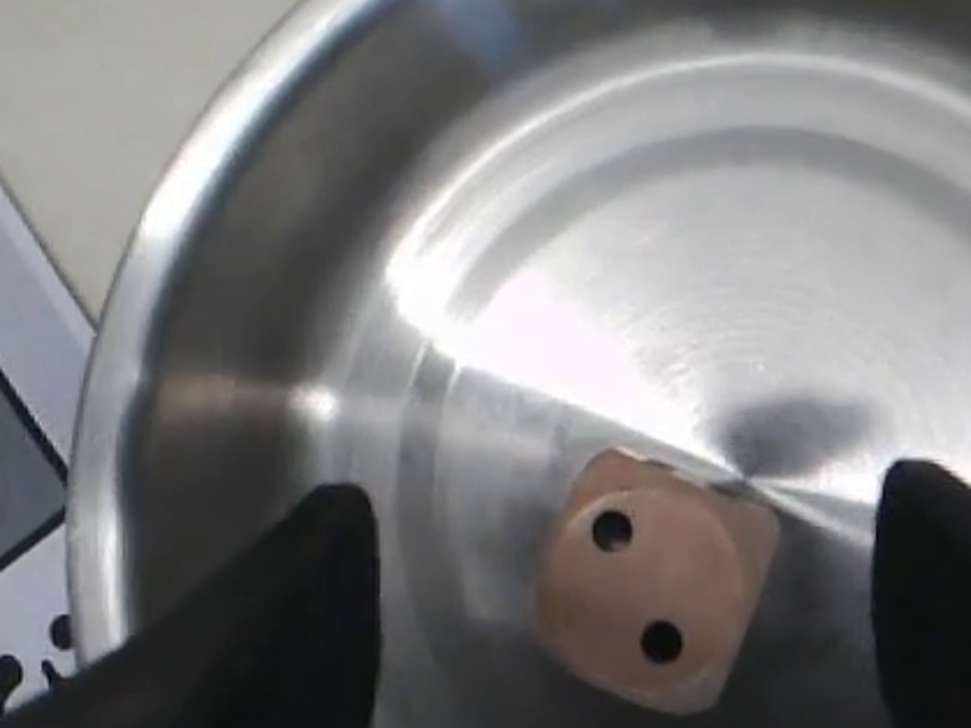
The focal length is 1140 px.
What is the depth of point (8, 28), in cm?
20.9
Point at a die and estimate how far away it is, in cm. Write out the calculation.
Location: (652, 580)
Endpoints: (606, 691), (689, 480)
Span in the image = √((689 − 606)² + (691 − 480)²) = 227 px
True span ≈ 2.9 cm
Depth = focal length × true span ÷ span in the image = 1140 × 2.9 ÷ 227 = 14.6 cm
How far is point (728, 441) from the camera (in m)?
0.178
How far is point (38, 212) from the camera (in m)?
0.202
